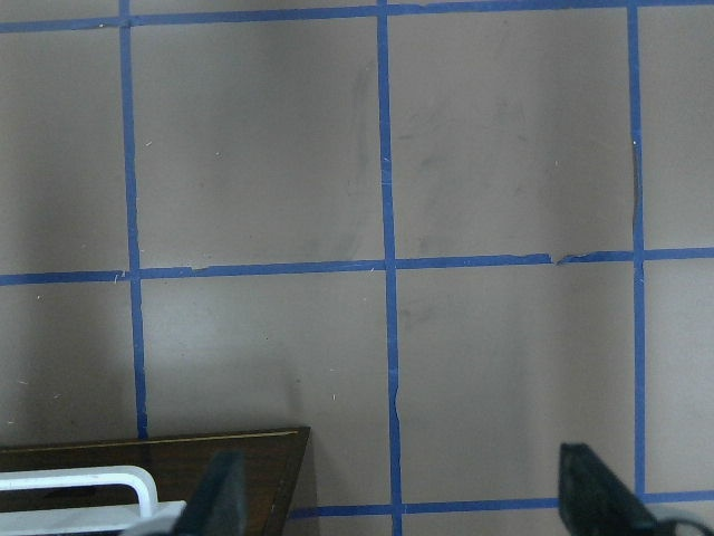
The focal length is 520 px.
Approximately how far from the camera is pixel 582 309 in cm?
48.8

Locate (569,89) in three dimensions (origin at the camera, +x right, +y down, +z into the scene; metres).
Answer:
(0.196, -0.167, 0.479)

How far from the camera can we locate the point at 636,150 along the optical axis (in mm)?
482

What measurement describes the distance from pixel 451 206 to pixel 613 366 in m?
0.217

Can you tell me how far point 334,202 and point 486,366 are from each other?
21.1 cm

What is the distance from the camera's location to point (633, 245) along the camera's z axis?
19.12 inches

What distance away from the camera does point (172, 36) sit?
0.476 meters

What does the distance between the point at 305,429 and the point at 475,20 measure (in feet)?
1.347

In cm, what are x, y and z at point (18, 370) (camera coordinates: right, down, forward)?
(-32.2, 9.5, 48.8)

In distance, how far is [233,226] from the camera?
1.585ft

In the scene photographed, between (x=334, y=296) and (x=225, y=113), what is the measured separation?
0.646 feet

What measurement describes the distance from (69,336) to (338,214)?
0.912 ft

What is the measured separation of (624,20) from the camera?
1.563ft

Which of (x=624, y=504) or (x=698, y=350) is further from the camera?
(x=698, y=350)

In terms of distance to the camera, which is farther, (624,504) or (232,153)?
(232,153)

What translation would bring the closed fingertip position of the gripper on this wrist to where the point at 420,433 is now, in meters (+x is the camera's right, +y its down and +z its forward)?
(0.046, 0.098, 0.332)

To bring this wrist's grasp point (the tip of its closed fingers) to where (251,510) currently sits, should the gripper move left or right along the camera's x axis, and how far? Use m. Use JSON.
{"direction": "left", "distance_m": 0.083}

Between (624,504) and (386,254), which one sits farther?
(386,254)

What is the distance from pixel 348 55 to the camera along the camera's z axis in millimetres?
477

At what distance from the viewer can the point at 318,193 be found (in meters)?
0.483

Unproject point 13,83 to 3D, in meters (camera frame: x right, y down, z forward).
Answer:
(-0.319, -0.173, 0.477)

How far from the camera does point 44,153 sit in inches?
18.88

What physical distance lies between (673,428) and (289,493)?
37.5 cm

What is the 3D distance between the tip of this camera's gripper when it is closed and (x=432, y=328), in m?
0.333

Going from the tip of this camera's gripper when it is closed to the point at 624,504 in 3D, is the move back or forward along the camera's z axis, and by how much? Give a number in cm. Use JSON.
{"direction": "back", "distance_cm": 4.9}
